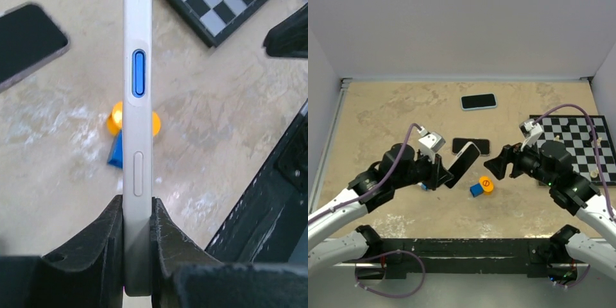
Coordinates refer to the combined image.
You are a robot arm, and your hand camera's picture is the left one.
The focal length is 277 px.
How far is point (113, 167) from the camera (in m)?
0.345
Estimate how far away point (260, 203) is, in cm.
41.1
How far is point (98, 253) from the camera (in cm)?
7.5
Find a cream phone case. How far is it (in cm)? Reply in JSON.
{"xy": [138, 127], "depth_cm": 11.1}
